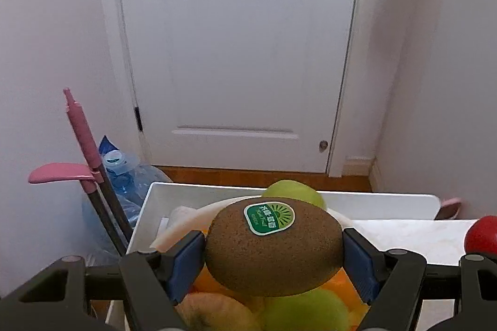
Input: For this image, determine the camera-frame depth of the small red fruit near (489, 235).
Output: About 15 cm from the camera.
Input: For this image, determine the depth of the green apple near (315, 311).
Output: About 18 cm from the camera.
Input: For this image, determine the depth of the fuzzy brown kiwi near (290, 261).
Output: About 13 cm from the camera.
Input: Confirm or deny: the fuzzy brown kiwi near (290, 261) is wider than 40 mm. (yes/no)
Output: Yes
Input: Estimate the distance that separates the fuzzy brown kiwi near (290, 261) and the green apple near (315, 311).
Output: It's about 7 cm.
